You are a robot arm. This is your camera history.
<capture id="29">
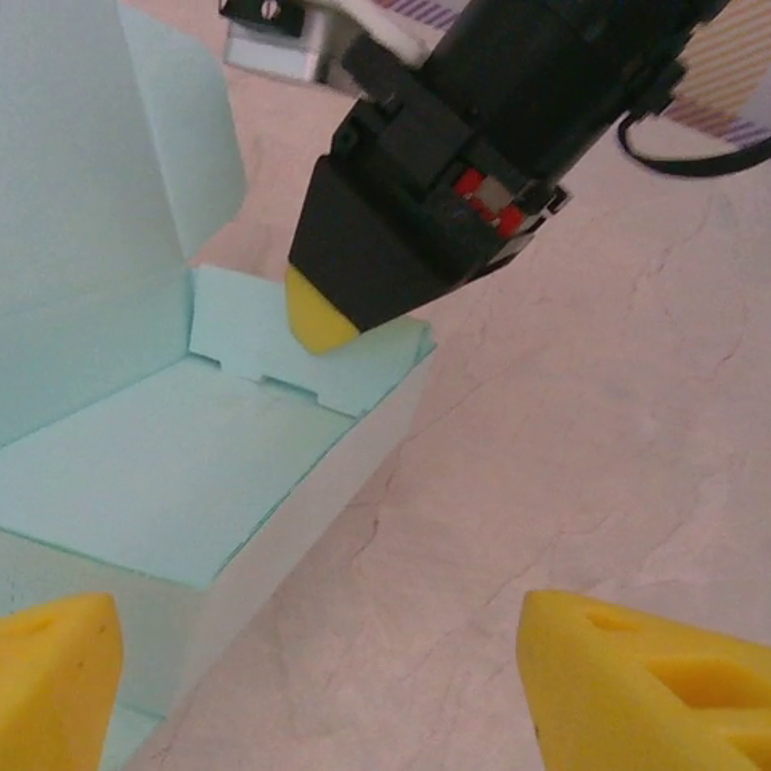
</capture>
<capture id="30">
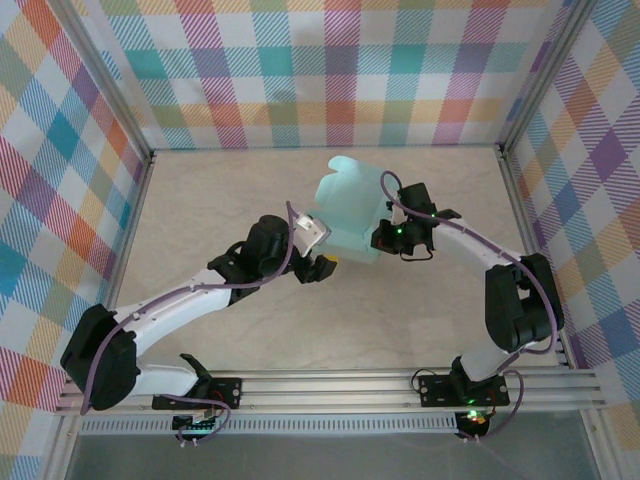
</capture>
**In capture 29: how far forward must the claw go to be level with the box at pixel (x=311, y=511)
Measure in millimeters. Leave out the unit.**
69

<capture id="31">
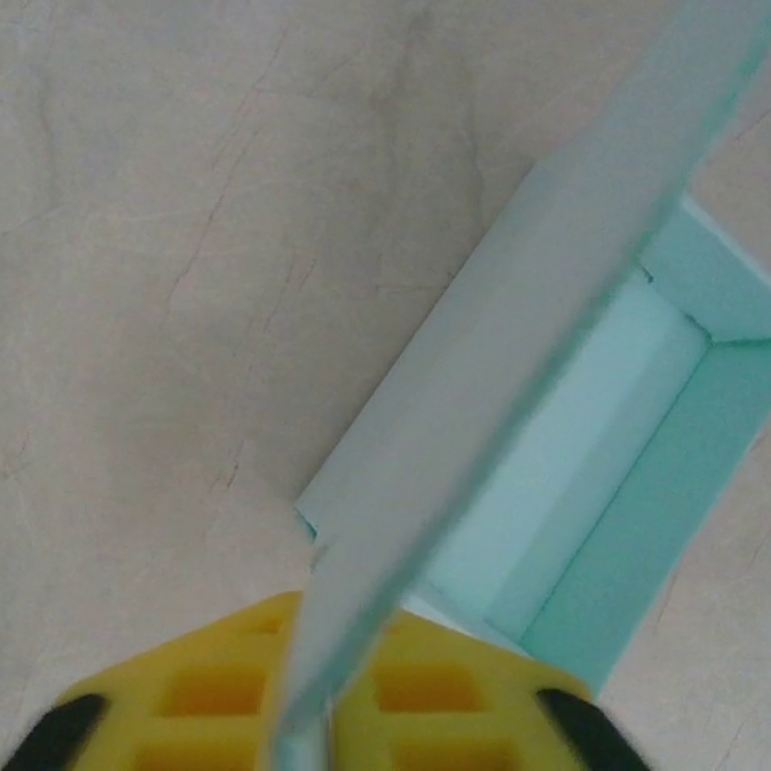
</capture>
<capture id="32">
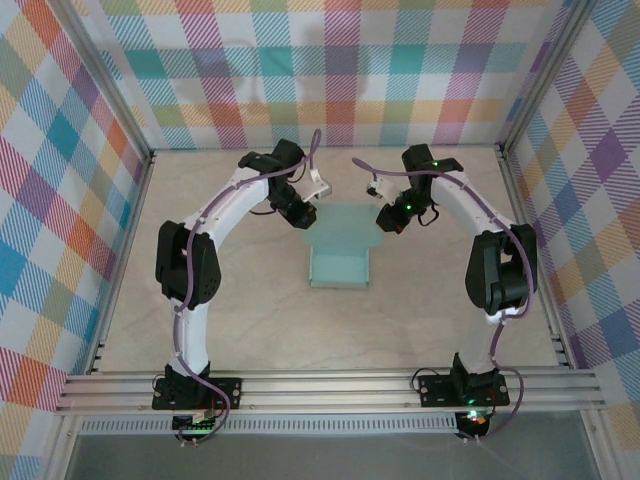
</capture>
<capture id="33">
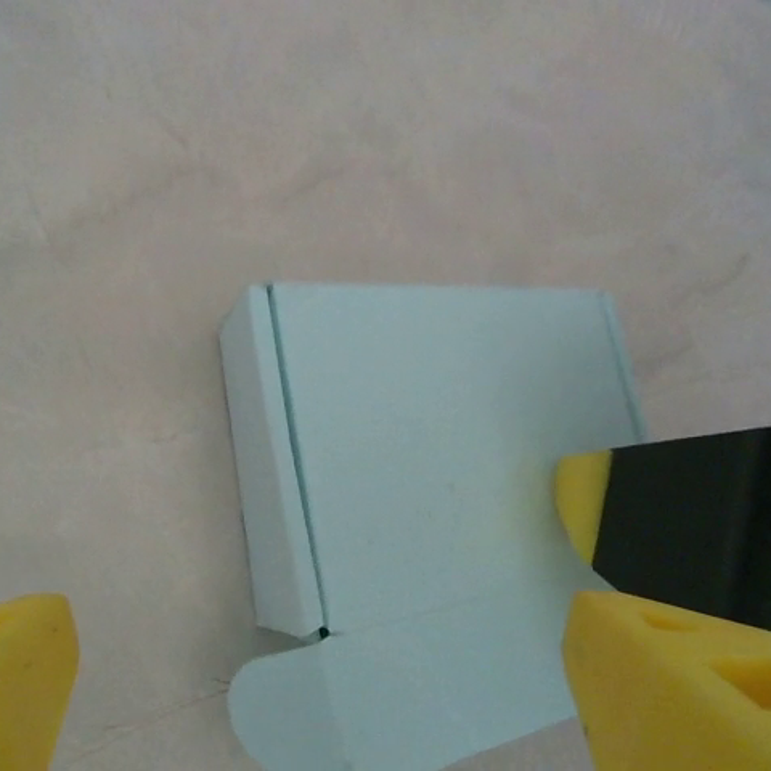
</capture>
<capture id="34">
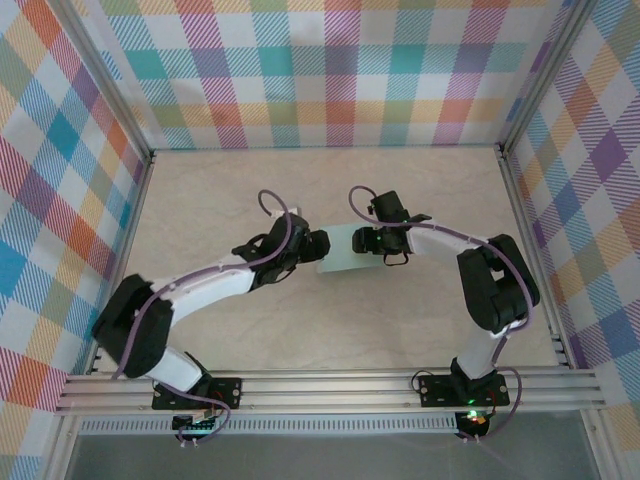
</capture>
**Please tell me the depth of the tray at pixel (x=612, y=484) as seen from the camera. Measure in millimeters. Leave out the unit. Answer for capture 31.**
233

